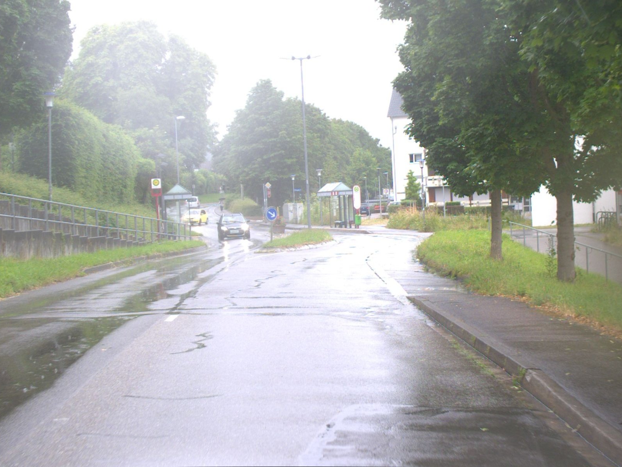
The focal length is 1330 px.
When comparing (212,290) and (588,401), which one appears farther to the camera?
(212,290)

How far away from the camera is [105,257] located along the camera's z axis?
35.9m

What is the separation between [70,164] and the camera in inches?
2123

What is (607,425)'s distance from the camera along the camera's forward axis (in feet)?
29.3

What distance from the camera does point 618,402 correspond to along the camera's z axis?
968 centimetres

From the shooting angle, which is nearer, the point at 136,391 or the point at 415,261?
the point at 136,391

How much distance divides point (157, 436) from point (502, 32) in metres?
16.0

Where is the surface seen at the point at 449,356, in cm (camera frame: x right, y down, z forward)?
(137, 120, 1317)

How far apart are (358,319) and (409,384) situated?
6457mm

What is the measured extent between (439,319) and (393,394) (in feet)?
23.6

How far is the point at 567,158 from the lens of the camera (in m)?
27.0

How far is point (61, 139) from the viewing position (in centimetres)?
5420

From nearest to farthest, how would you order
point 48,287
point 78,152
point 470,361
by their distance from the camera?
1. point 470,361
2. point 48,287
3. point 78,152

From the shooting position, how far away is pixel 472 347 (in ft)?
48.1

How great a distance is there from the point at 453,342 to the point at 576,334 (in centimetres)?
150

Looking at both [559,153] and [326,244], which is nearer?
[559,153]

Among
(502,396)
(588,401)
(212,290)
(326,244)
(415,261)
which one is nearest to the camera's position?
(588,401)

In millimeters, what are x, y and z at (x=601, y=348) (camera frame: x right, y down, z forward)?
(2746, 1082, 12653)

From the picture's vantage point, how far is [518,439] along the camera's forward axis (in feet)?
28.5

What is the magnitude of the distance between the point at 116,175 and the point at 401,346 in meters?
52.6

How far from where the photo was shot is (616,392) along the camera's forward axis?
33.1 feet

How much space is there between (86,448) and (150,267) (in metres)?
35.4

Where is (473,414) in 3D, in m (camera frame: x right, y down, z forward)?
(1.18, 1.31, 9.76)
